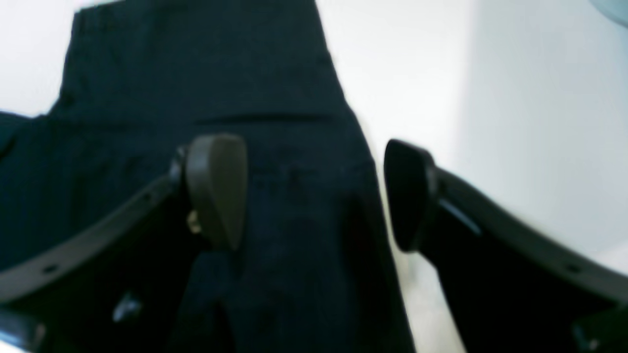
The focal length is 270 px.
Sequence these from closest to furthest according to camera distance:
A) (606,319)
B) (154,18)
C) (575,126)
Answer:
1. (606,319)
2. (575,126)
3. (154,18)

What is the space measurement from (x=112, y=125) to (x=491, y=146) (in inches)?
10.05

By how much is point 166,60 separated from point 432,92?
18.9cm

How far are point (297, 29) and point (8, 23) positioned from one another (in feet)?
0.862

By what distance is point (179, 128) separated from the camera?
0.622 feet

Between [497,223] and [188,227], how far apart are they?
0.081 m

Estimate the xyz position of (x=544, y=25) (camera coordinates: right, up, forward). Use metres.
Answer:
(0.138, 0.091, 0.159)

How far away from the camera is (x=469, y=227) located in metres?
0.065

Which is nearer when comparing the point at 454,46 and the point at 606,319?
the point at 606,319

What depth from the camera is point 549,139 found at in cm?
15.2

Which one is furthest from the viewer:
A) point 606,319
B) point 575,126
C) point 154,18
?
point 154,18

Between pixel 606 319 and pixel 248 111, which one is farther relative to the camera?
pixel 248 111

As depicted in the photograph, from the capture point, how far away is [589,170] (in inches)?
5.76

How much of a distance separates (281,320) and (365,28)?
0.190m

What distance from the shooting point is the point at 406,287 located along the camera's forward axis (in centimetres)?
15.5

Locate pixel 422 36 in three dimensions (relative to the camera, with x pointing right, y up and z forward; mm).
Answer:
(68, 89, 169)

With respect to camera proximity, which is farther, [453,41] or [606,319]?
[453,41]

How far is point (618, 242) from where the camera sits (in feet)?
0.459

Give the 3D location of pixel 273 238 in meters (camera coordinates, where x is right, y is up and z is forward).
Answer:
(-0.025, -0.038, 0.166)

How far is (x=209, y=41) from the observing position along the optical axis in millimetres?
195

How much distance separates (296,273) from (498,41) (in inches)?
7.30

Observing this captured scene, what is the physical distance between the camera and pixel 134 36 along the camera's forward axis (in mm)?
204

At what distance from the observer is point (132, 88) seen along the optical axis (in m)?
0.200
